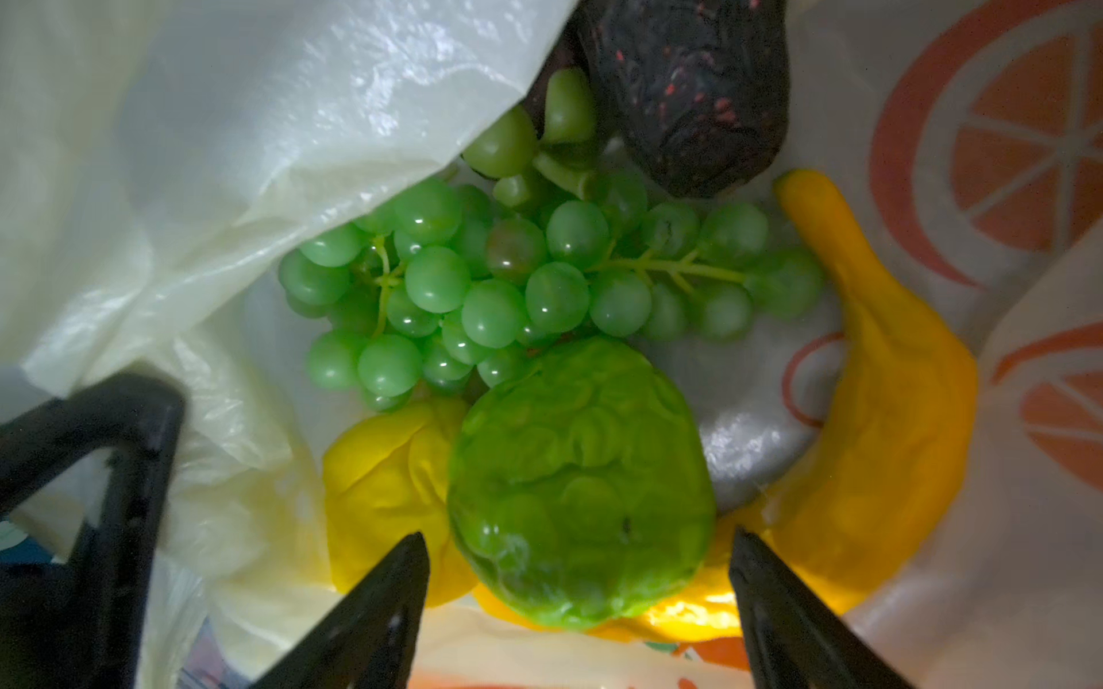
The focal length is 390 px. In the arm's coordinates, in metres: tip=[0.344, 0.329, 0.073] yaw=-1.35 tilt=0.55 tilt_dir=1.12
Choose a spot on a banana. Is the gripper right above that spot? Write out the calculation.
Banana: pixel (883, 418)
Where the gripper would land: (570, 553)
Gap right in the image ≈ 0.066 m
Gap up in the image ≈ 0.031 m
Image right, in the arm's axes = (cos(yaw), sin(yaw)) = (cos(-1.35), sin(-1.35)) = (0.219, -0.976)
Image up, in the arm's axes = (-sin(yaw), cos(yaw)) = (0.976, 0.219)
Move = gap right · image right + gap up · image up = 0.066 · (0.219, -0.976) + 0.031 · (0.976, 0.219) = (0.045, -0.058) m
Target = tip + move = (0.344, 0.329) + (0.045, -0.058) = (0.389, 0.271) m
Distance to move = √(0.045² + (-0.058)²) = 0.073 m
Lined up (within 0.02 m)? 0.073 ≥ 0.02, so no
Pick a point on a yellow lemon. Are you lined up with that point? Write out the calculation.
Yellow lemon: pixel (388, 477)
Where the gripper would land: (570, 553)
Gap right in the image ≈ -0.065 m
Gap up in the image ≈ 0.003 m
Image right, in the arm's axes = (cos(yaw), sin(yaw)) = (cos(-1.35), sin(-1.35)) = (0.219, -0.976)
Image up, in the arm's axes = (-sin(yaw), cos(yaw)) = (0.976, 0.219)
Move = gap right · image right + gap up · image up = -0.065 · (0.219, -0.976) + 0.003 · (0.976, 0.219) = (-0.011, 0.064) m
Target = tip + move = (0.344, 0.329) + (-0.011, 0.064) = (0.333, 0.393) m
Distance to move = √((-0.011)² + 0.064²) = 0.065 m
Lined up (within 0.02 m)? 0.065 ≥ 0.02, so no
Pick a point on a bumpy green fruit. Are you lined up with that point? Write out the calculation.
Bumpy green fruit: pixel (582, 483)
Where the gripper would land: (570, 553)
Gap right in the image ≈ 0.006 m
Gap up in the image ≈ 0.020 m
Image right, in the arm's axes = (cos(yaw), sin(yaw)) = (cos(-1.35), sin(-1.35)) = (0.219, -0.976)
Image up, in the arm's axes = (-sin(yaw), cos(yaw)) = (0.976, 0.219)
Move = gap right · image right + gap up · image up = 0.006 · (0.219, -0.976) + 0.020 · (0.976, 0.219) = (0.021, -0.001) m
Target = tip + move = (0.344, 0.329) + (0.021, -0.001) = (0.365, 0.328) m
Distance to move = √(0.021² + (-0.001)²) = 0.021 m
Lined up (within 0.02 m)? 0.021 ≥ 0.02, so no
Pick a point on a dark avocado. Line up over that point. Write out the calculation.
Dark avocado: pixel (687, 89)
Where the gripper would land: (570, 553)
Gap right in the image ≈ 0.022 m
Gap up in the image ≈ 0.099 m
Image right, in the arm's axes = (cos(yaw), sin(yaw)) = (cos(-1.35), sin(-1.35)) = (0.219, -0.976)
Image up, in the arm's axes = (-sin(yaw), cos(yaw)) = (0.976, 0.219)
Move = gap right · image right + gap up · image up = 0.022 · (0.219, -0.976) + 0.099 · (0.976, 0.219) = (0.101, 0.000) m
Target = tip + move = (0.344, 0.329) + (0.101, 0.000) = (0.445, 0.329) m
Distance to move = √(0.101² + 0.000²) = 0.101 m
Already lined up (within 0.02 m)? 0.101 ≥ 0.02, so no
